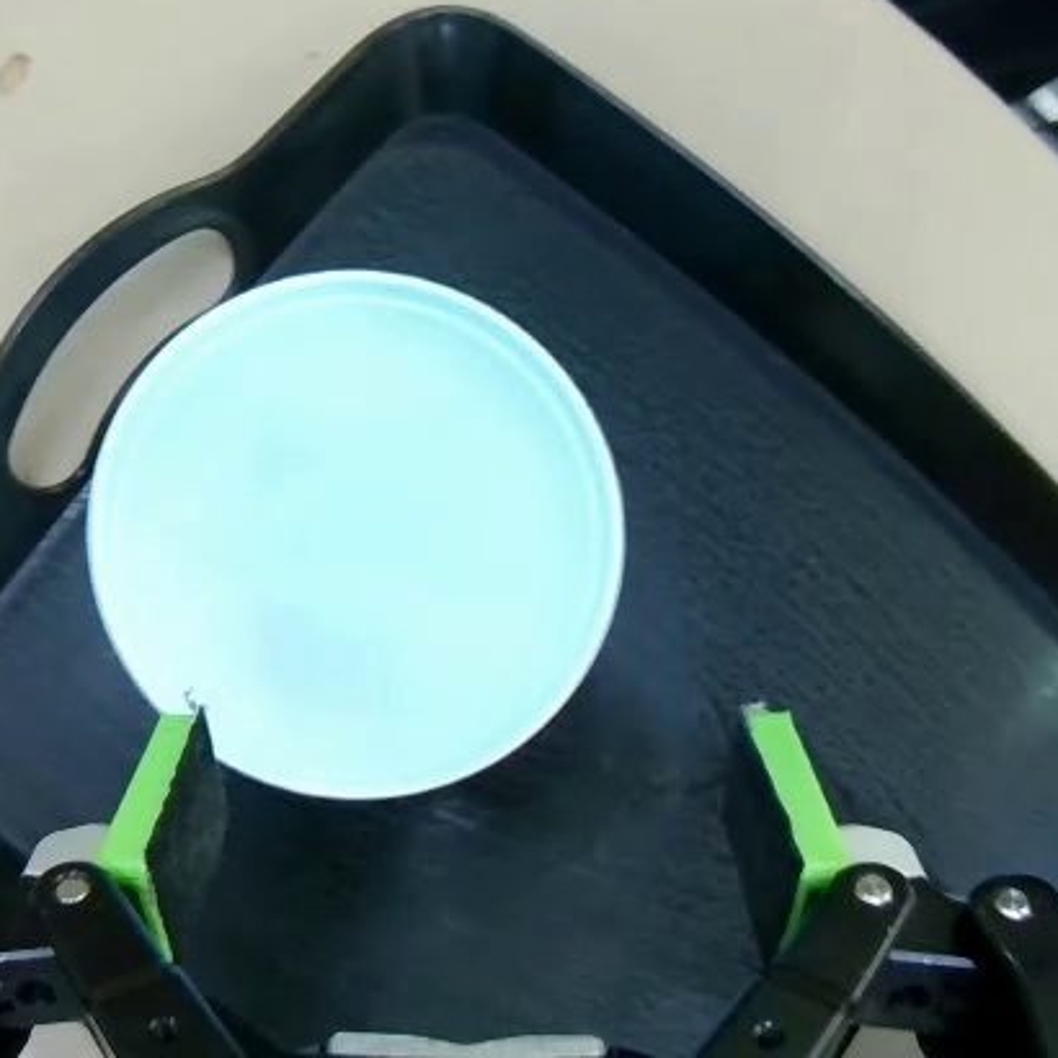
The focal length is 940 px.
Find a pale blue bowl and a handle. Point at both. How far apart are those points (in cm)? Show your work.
Pale blue bowl: pixel (352, 530), depth ~ 19.1 cm
Handle: pixel (117, 349), depth ~ 24.8 cm
Offset in the image plane ~ 8.6 cm
Depth offset = 24.8 - 19.1 = 5.7 cm
Straight-line distance = sqrt(offset in the image plane**2 + depth offset**2) = sqrt(8.6**2 + 5.7**2) = 10.3 cm
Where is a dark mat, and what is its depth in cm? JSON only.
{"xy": [863, 519], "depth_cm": 26.9}
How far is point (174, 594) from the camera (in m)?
0.184
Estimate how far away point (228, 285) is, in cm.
25.3
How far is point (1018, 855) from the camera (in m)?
0.258
